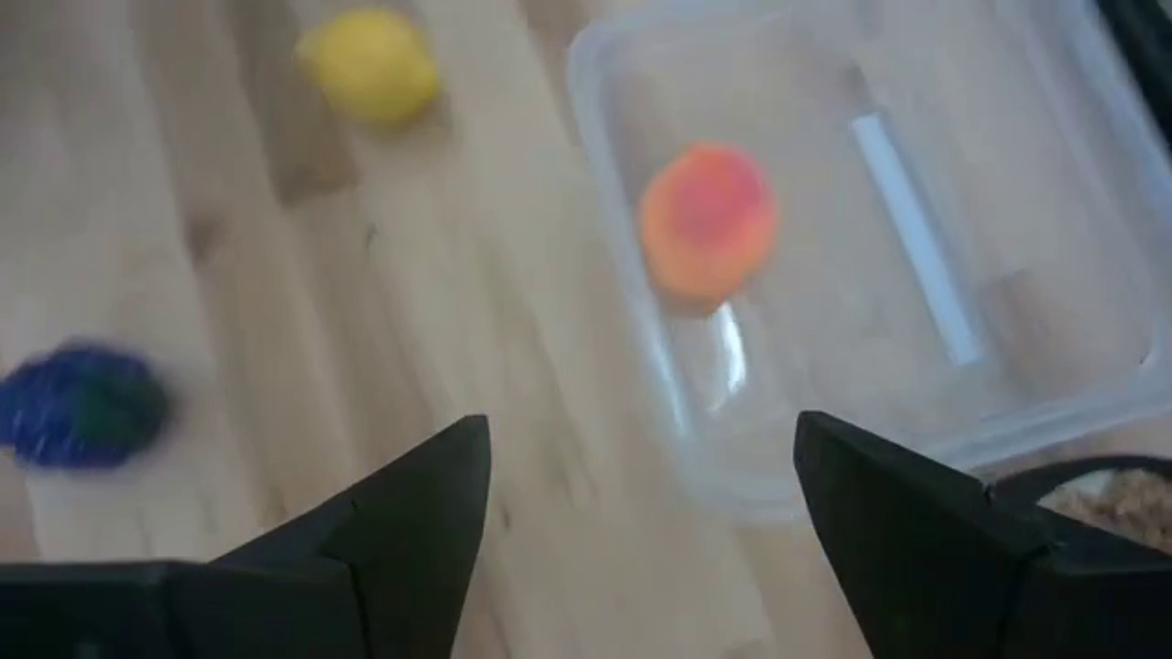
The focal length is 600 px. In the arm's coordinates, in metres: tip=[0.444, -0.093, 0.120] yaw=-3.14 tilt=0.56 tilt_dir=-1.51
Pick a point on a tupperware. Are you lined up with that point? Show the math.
Tupperware: at (861, 257)
Where the gripper would land: (625, 445)
Gap right in the image ≈ 0.099 m
Gap up in the image ≈ 0.079 m
Image right, in the arm's axes = (cos(yaw), sin(yaw)) = (cos(-3.14), sin(-3.14)) = (-1.000, -0.002)
Image up, in the arm's axes = (-sin(yaw), cos(yaw)) = (0.002, -1.000)
Move = gap right * image right + gap up * image up = 0.099 * (-1.000, -0.002) + 0.079 * (0.002, -1.000) = (-0.099, -0.079) m
Target = tip + move = (0.444, -0.093) + (-0.099, -0.079) = (0.345, -0.172) m
Length of the move = sqrt((-0.099)^2 + (-0.079)^2) = 0.127 m
Lined up (within 0.02 m)? 0.127 >= 0.02, so no
